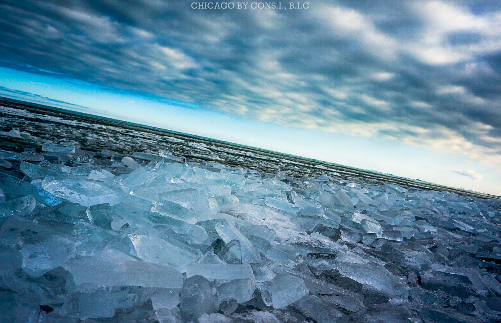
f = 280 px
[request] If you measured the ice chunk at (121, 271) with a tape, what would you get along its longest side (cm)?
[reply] 37.0 cm
